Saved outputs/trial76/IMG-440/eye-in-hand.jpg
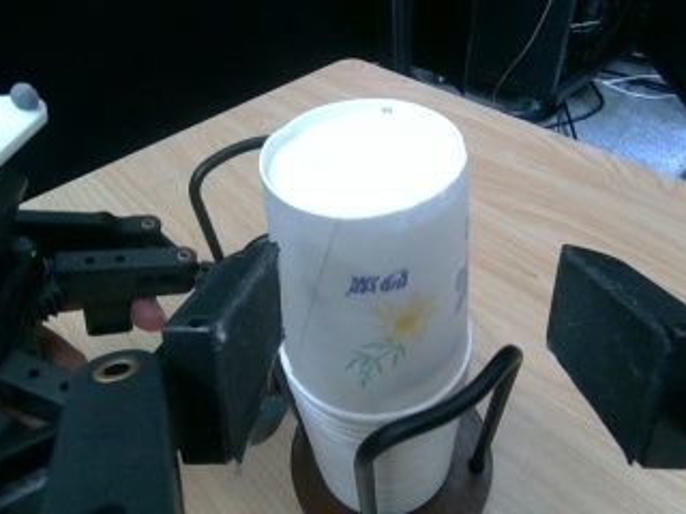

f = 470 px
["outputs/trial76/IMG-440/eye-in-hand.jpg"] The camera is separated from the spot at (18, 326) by 158 mm.
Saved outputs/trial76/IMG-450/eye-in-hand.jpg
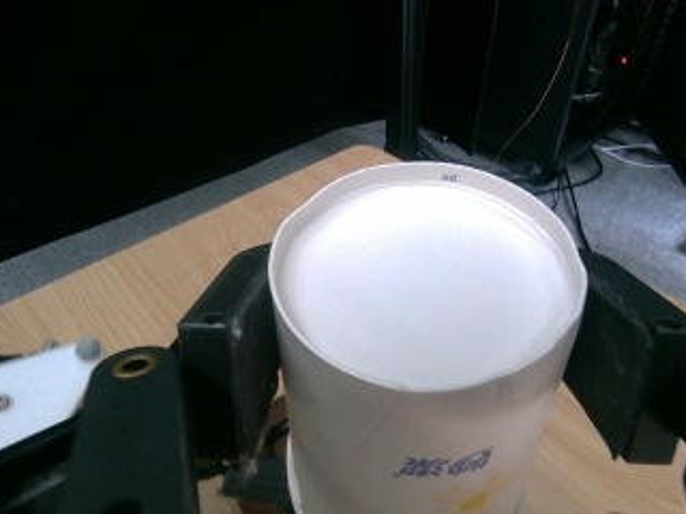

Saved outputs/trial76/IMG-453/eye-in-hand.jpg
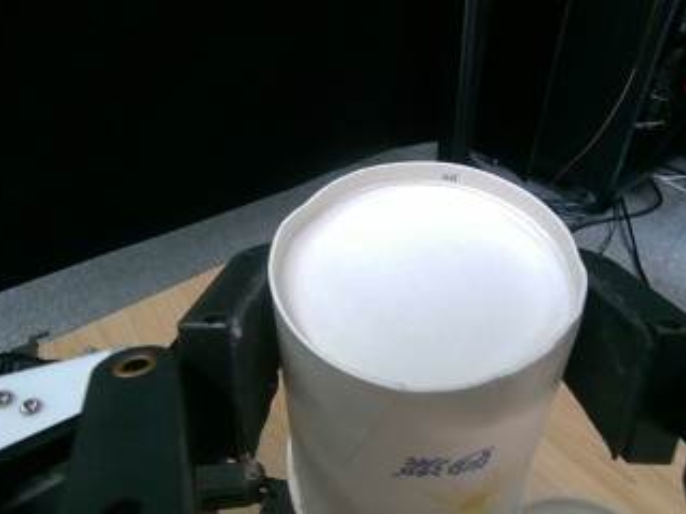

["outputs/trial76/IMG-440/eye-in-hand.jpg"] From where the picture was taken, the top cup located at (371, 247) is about 115 mm away.
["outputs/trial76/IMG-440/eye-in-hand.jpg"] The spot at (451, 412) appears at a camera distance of 139 mm.
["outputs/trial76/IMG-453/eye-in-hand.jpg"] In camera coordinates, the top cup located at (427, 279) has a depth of 81 mm.
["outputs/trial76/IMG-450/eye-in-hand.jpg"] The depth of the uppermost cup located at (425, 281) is 81 mm.
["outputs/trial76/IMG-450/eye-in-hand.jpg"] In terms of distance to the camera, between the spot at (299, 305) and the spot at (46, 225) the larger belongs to the spot at (46, 225).
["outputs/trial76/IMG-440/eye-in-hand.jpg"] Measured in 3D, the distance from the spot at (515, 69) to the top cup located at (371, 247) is 1566 mm.
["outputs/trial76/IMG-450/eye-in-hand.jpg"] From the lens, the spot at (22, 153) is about 1119 mm away.
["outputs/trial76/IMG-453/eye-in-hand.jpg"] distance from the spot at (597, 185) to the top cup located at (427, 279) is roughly 1653 mm
